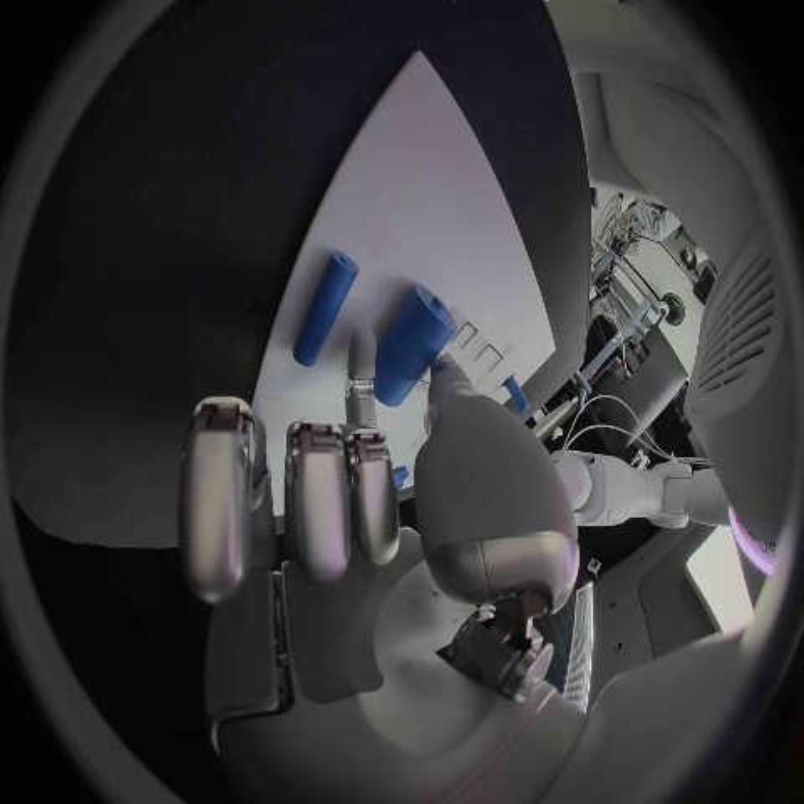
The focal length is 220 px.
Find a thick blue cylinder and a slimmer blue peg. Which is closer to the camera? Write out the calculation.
Thick blue cylinder: at (406, 344), depth ~ 12.9 cm
Slimmer blue peg: at (325, 307), depth ~ 10.5 cm
Comparison: 10.5 < 12.9
Closer: slimmer blue peg
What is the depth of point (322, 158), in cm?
6.8
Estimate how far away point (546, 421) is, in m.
1.41
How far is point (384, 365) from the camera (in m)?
0.14
